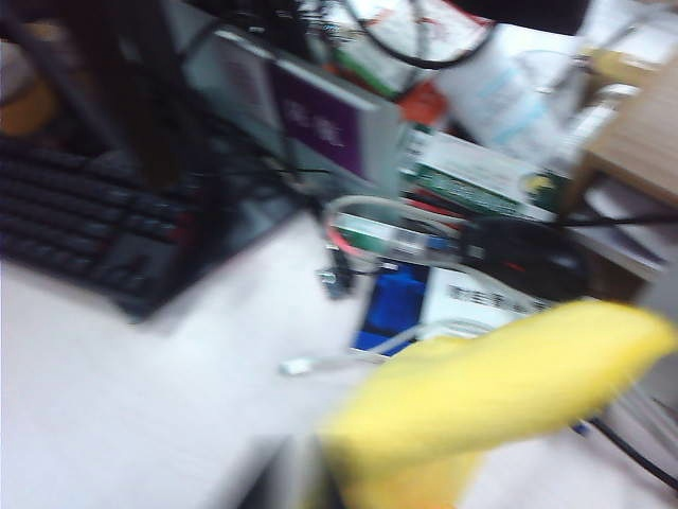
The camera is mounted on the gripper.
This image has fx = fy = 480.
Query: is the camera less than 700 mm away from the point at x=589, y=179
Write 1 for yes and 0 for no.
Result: 1
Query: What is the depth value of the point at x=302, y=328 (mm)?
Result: approx. 443 mm
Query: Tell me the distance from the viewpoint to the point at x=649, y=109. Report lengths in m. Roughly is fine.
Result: approx. 0.38 m
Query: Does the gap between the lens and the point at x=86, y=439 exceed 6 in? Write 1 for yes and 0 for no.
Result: 1
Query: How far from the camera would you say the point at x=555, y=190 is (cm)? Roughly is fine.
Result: approx. 42 cm
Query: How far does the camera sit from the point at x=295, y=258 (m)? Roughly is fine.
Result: approx. 0.49 m
